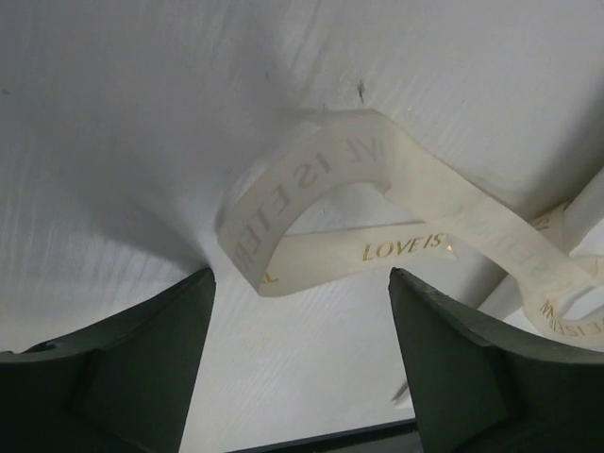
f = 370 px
how much deeper in the frame is the curled ribbon at (311, 203) than point (322, 35)
Answer in inches.
1.1 inches
Point (99, 124): less than 3 inches from camera? (yes/no)
no
Give me the depth of point (82, 89). Answer in inches.
3.8 inches
